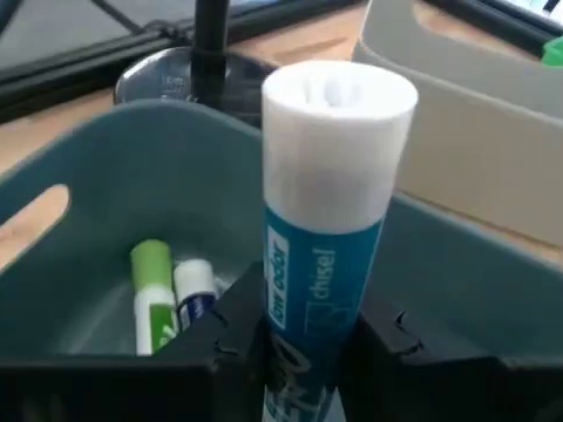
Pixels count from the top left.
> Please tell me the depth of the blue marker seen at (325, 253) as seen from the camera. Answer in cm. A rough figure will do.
It's roughly 6 centimetres from the lens.
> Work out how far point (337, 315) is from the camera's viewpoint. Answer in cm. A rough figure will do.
Somewhere near 7 centimetres.
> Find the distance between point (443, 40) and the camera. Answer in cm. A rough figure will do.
I'd say 31 centimetres.
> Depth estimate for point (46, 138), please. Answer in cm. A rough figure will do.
Maybe 22 centimetres.
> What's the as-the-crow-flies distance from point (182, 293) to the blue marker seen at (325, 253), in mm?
Somewhere around 121 millimetres.
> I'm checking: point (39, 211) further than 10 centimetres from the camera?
yes
